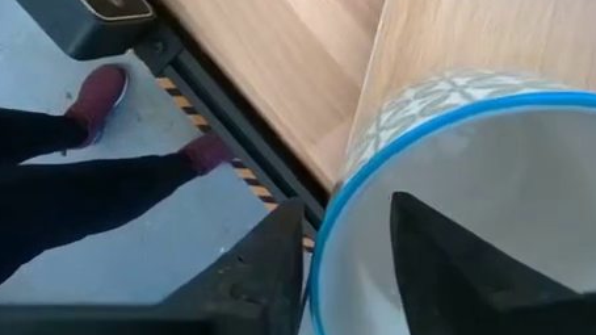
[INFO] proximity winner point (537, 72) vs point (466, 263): point (466, 263)
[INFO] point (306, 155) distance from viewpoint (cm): 24
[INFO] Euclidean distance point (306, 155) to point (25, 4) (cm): 15
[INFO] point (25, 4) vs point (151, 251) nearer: point (25, 4)
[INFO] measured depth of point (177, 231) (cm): 124
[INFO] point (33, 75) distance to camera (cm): 114
